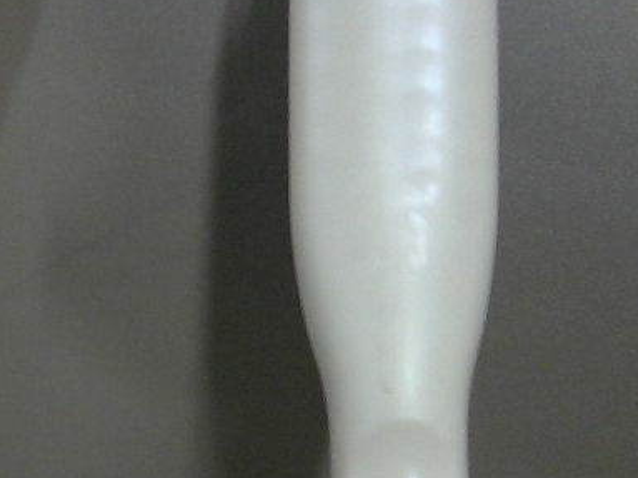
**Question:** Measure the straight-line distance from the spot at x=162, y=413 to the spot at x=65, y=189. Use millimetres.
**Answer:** 76 mm.

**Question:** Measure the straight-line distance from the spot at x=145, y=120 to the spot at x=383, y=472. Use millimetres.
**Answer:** 150 mm.

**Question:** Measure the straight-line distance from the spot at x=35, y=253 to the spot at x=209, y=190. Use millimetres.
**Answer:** 58 mm.

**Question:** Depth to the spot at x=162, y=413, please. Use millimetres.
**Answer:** 238 mm.

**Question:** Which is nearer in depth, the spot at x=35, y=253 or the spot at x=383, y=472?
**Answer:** The spot at x=383, y=472.

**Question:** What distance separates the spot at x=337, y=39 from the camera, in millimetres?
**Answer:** 132 mm.

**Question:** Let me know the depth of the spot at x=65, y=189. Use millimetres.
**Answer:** 238 mm.

